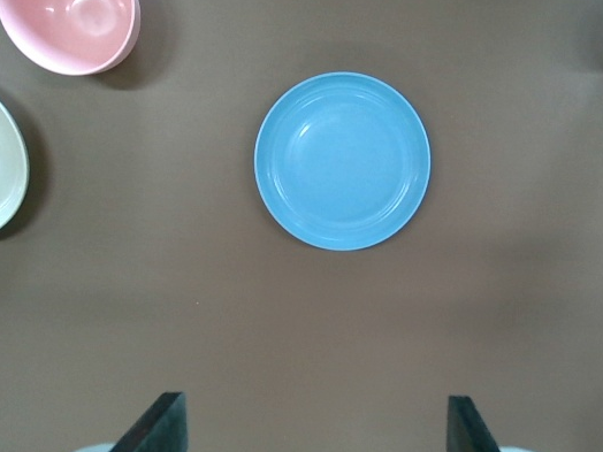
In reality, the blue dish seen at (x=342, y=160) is 0.201 meters wide.
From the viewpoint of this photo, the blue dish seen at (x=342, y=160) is 0.522 meters away.
